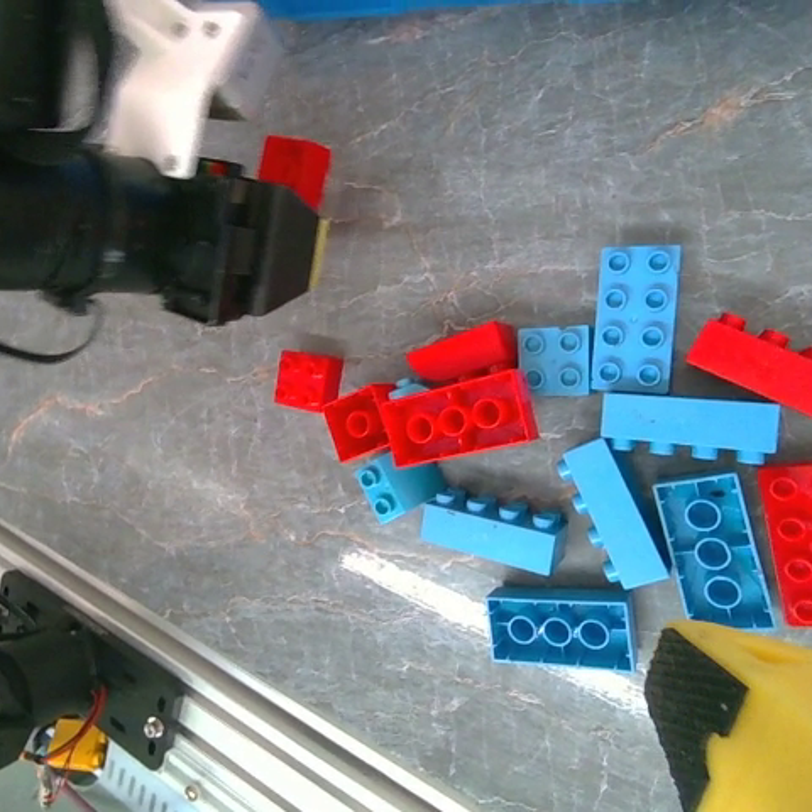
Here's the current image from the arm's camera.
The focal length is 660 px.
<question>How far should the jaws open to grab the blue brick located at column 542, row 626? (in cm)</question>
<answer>Measured across, the blue brick located at column 542, row 626 comes to 3.5cm.</answer>
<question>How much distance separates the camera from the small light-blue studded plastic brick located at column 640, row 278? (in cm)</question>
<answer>The depth of the small light-blue studded plastic brick located at column 640, row 278 is 28.5cm.</answer>
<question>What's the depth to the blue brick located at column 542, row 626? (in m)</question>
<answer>Seen from the camera, the blue brick located at column 542, row 626 lies at a depth of 0.309m.</answer>
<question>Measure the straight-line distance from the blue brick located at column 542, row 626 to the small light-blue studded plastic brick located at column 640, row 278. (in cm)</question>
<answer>The straight-line distance between the blue brick located at column 542, row 626 and the small light-blue studded plastic brick located at column 640, row 278 is 16.5cm.</answer>
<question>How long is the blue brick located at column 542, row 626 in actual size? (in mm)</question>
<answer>Measured along its longest side, the blue brick located at column 542, row 626 is about 65mm.</answer>
